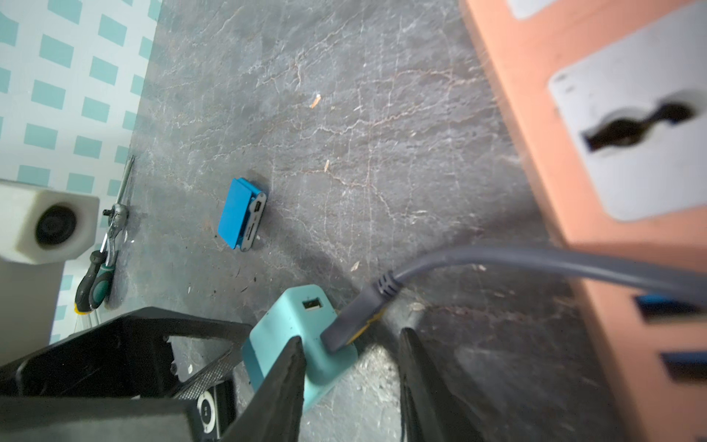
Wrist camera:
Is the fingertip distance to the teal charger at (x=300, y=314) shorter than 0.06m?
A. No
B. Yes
B

